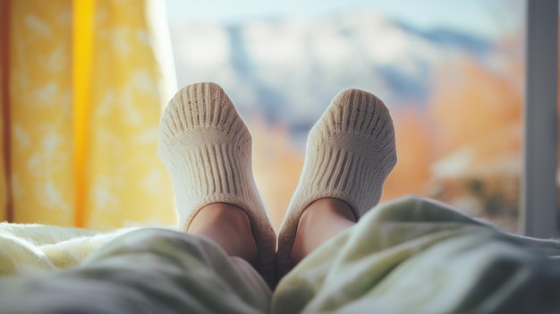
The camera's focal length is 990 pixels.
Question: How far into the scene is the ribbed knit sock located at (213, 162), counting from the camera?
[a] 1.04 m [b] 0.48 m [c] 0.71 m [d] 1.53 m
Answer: a

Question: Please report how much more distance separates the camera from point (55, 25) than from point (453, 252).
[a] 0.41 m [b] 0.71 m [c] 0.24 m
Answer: b

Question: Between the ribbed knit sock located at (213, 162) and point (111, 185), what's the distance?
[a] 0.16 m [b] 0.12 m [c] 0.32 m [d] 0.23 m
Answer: c

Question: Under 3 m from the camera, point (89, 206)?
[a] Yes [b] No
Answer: a

